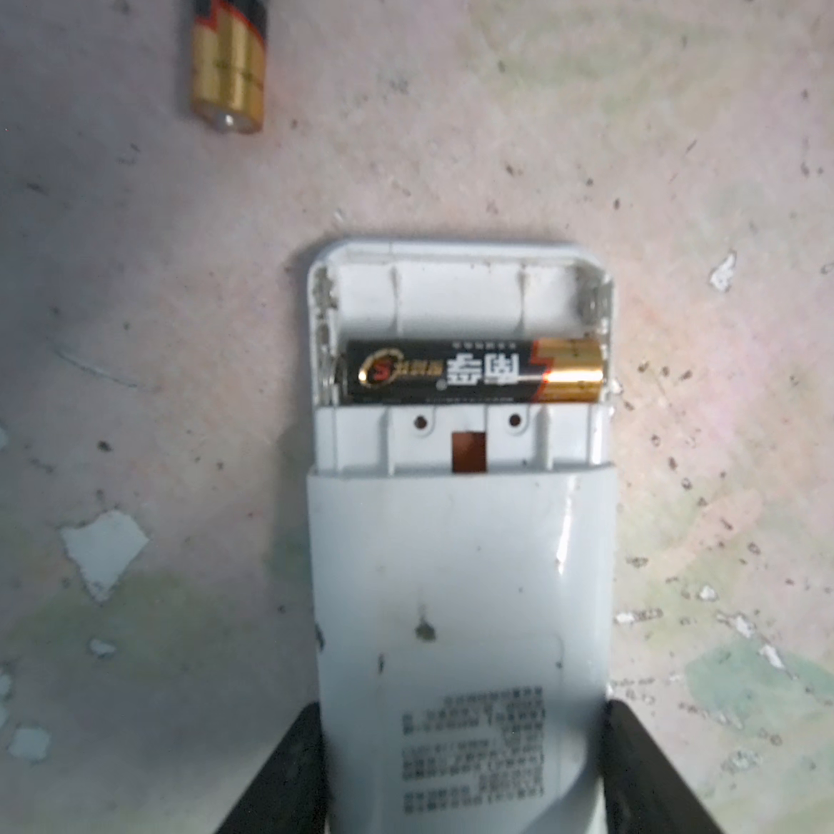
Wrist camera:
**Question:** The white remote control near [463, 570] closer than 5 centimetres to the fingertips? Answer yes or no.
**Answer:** Yes.

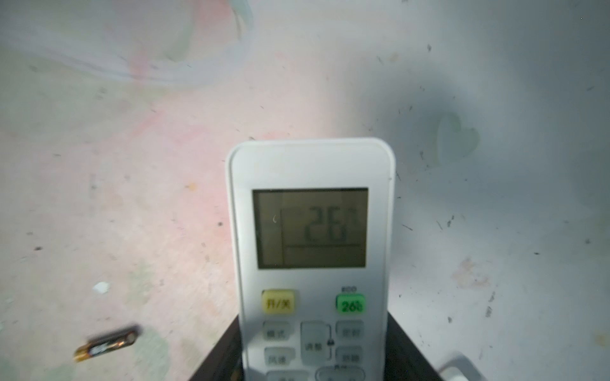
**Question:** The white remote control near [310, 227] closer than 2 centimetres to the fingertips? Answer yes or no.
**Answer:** No.

